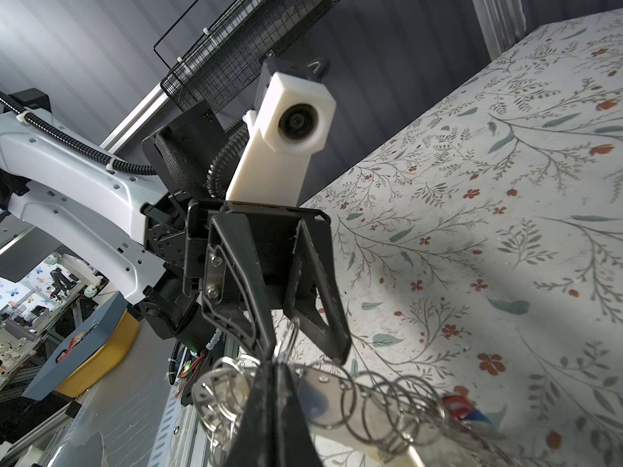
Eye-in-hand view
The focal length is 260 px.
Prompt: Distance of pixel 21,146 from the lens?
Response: 9.0 inches

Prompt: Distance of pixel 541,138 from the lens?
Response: 13.7 inches

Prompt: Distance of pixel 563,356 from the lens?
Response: 8.0 inches

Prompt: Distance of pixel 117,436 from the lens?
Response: 16.1 inches

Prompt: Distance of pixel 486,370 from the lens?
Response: 8.6 inches

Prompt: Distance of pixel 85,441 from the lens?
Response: 17.9 inches

